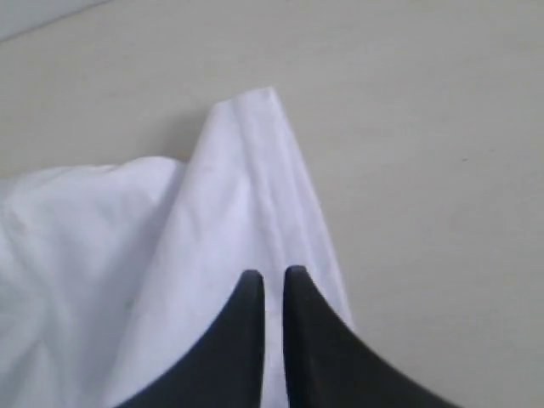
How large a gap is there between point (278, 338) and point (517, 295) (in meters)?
0.11

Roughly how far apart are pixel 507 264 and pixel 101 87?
0.22 meters

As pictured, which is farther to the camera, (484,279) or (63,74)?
(63,74)

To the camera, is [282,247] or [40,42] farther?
[40,42]

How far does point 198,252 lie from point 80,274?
0.06 metres

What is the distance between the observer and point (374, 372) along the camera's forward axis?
0.226ft

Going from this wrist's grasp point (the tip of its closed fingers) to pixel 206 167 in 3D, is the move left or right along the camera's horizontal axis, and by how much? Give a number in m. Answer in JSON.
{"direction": "left", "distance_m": 0.032}

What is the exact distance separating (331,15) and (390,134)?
0.07 metres

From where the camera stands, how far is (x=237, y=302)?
9.6 centimetres

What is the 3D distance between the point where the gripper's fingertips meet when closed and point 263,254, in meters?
0.07

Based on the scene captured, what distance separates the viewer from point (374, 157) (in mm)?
191

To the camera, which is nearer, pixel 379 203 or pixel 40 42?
pixel 379 203

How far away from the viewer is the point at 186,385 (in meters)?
0.07

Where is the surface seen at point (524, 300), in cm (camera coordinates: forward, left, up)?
(16.7, -10.0, -4.5)

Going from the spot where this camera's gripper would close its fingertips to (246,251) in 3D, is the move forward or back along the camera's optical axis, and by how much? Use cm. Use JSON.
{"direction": "forward", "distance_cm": 7.0}

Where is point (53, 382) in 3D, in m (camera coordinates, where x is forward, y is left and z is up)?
(0.204, 0.105, -0.096)

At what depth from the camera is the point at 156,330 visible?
0.582 feet

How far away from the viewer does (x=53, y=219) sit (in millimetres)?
194

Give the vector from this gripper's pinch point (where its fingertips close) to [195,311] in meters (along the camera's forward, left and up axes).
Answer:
(0.061, 0.034, -0.021)

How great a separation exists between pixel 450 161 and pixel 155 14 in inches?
6.76

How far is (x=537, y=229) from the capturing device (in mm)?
169

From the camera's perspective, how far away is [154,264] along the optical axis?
0.622 feet

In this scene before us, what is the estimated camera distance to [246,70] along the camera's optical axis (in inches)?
8.40

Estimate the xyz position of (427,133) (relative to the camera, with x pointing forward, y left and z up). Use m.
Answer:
(0.186, -0.069, 0.023)

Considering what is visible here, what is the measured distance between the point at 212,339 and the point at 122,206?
0.431 ft
